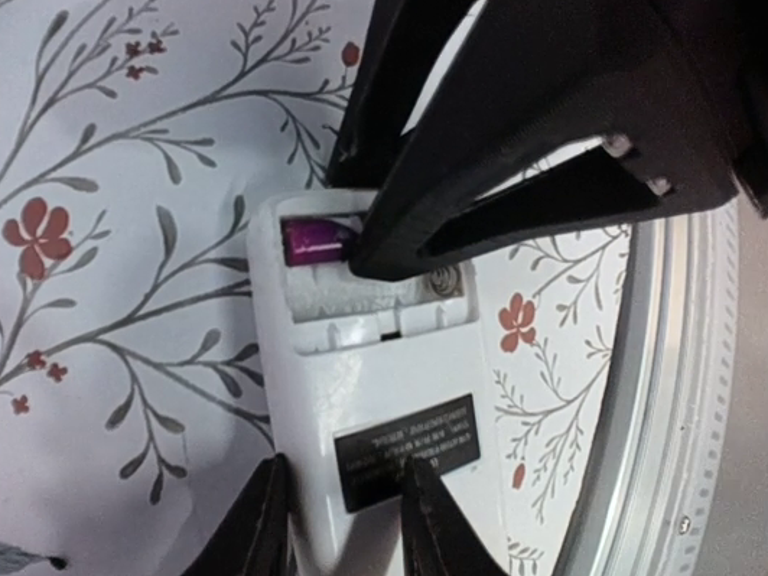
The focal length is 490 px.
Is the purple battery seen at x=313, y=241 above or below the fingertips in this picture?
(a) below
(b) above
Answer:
(b) above
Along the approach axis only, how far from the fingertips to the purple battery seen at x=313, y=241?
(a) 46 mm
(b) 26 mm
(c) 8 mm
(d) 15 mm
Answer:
(b) 26 mm
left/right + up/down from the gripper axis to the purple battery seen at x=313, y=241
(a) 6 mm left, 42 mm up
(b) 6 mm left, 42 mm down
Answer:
(a) 6 mm left, 42 mm up
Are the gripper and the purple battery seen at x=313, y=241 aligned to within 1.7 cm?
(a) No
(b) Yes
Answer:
(a) No
